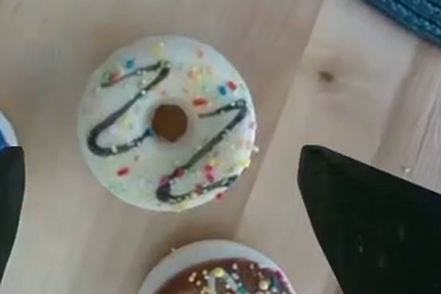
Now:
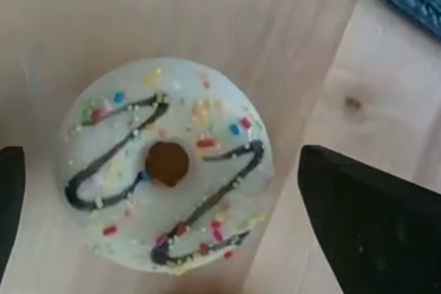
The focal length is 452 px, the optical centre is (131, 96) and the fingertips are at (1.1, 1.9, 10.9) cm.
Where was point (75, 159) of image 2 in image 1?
[95, 113]
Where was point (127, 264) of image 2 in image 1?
[139, 203]
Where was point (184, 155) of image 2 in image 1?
[183, 114]
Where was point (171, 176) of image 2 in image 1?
[173, 134]
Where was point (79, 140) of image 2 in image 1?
[98, 98]
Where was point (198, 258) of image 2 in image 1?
[195, 197]
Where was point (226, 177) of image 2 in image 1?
[216, 129]
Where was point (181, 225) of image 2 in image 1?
[180, 169]
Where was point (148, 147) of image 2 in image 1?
[154, 107]
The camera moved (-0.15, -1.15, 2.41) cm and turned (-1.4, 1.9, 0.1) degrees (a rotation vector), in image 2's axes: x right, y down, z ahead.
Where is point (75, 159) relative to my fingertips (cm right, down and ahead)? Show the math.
In image 1: (95, 113)
Lens distortion: small
Corrected for the turn = (95, 113) rotated by (1.4, -1.9, -0.1) degrees = (80, 102)
Shift in y = 102 − 159 = -57 px
Pixels from centre = 102 − 96 = 6 px
Depth = (focal length × move down − pixels from centre × move ahead) / shift = (452 × (-1.15) − 6 × 2.41) / (-57) = (-519.8 − 14.46) / (-57) = -534.26 / (-57) = 9.4 cm
Right of the camera = (x − centre x) × depth / focal length = (75 − 131) × 9.4 / 452 = -1.2 cm
Down from the camera = (y − centre y) × depth / focal length = (159 − 96) × 9.4 / 452 = 1.3 cm
From the fingertips = (right, down, depth) − fingertips = (-1.2, 1.3, 9.4) − (1.1, 1.9, 10.9) = (-2.3, -0.6, -1.5) cm
If I closed now, would that point be between the fingertips? maybe
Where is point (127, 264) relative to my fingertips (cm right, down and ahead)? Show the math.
In image 1: (139, 203)
Lens distortion: small
Corrected for the turn = (139, 203) rotated by (1.4, -1.9, -0.1) degrees = (124, 191)
Shift in y = 191 − 264 = -73 px
Pixels from centre = 191 − 96 = 95 px
Depth = (focal length × move down − pixels from centre × move ahead) / shift = (452 × (-1.15) − 95 × 2.41) / (-73) = (-519.8 − 228.95) / (-73) = -748.75 / (-73) = 10.3 cm
Right of the camera = (x − centre x) × depth / focal length = (127 − 131) × 10.3 / 452 = -0.1 cm
Down from the camera = (y − centre y) × depth / focal length = (264 − 96) × 10.3 / 452 = 3.8 cm
From the fingertips = (right, down, depth) − fingertips = (-0.1, 3.8, 10.3) − (1.1, 1.9, 10.9) = (-1.2, 1.9, -0.6) cm
If I closed now, would that point be between the fingertips? maybe
